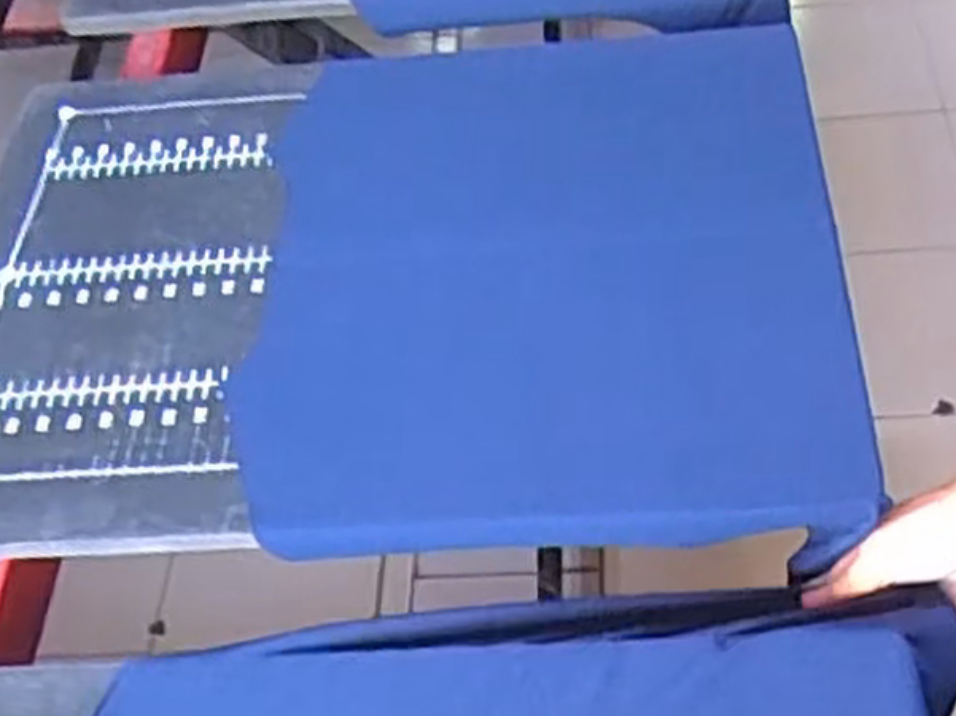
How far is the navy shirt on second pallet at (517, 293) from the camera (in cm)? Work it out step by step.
Opposite edges: (228, 390), (867, 390)
Physical size: about 41.9 cm
Size in pixels = 867 - 228 = 639 px
Focal length: about 1130 px
Depth = focal length * physical size / size in pixels = 1130 * 41.9 / 639 = 74.1 cm
